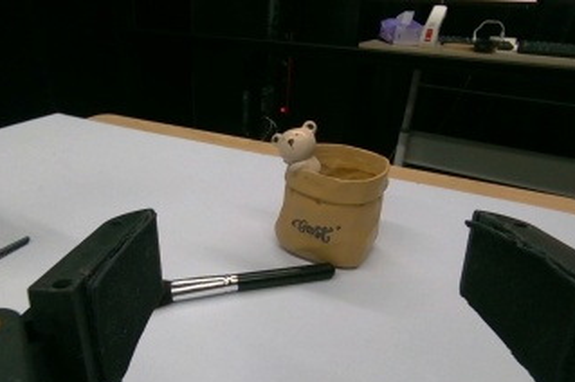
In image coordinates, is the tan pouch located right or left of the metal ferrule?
right
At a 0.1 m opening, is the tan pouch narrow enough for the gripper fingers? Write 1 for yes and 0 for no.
1
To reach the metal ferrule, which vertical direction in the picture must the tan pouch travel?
down
